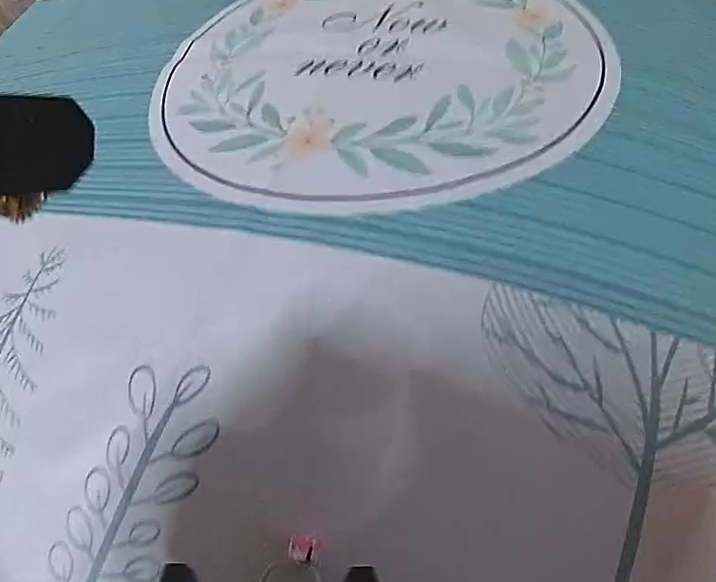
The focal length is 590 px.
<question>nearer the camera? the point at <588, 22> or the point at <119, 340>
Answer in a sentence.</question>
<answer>The point at <119, 340> sits closer.</answer>
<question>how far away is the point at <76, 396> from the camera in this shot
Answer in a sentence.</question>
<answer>It's roughly 16.8 cm from the lens.</answer>
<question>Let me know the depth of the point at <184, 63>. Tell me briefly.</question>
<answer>Depth: 26.7 cm.</answer>
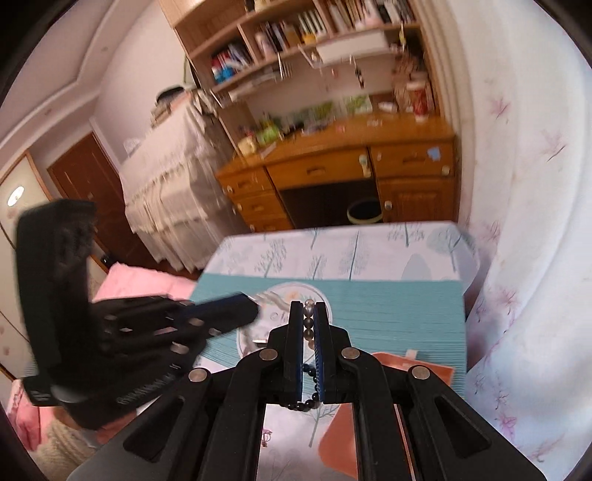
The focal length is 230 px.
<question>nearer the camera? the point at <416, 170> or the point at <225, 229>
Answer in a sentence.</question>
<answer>The point at <416, 170> sits closer.</answer>
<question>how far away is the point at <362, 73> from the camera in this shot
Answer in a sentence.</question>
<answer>It's roughly 93.3 cm from the lens.</answer>
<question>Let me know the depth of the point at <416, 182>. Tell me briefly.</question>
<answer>Depth: 80.4 cm.</answer>
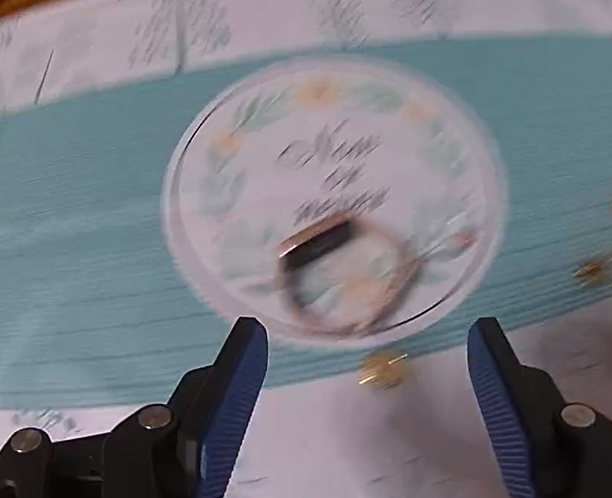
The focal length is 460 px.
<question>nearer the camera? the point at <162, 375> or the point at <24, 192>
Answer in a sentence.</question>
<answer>The point at <162, 375> sits closer.</answer>
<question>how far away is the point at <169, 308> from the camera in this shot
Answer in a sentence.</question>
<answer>It's roughly 23.8 cm from the lens.</answer>
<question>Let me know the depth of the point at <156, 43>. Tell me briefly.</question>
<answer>Depth: 33.4 cm.</answer>
